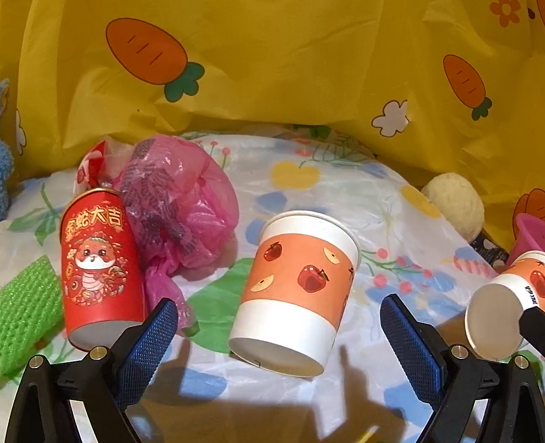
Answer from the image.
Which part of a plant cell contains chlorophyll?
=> The chloroplast
camera-to-point column 249, row 22 minus camera-to-point column 139, row 196? Answer in m. Reply in plain English.
=> Along the optical axis, point column 249, row 22 is offset behind point column 139, row 196 by 0.098 m.
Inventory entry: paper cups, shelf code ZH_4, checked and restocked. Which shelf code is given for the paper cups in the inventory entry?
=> The shelf code is ZH_4.
Compared with the tabletop at column 325, row 197, is point column 413, row 283 closer to the camera?
=> Yep
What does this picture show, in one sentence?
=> Paper cups, a crumpled pink plastic bag and other items sit on a floral-patterned cloth in front of a yellow backdrop, with dark gripper fingers in the foreground.
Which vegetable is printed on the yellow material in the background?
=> Carrots
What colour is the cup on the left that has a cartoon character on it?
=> The cup is red.
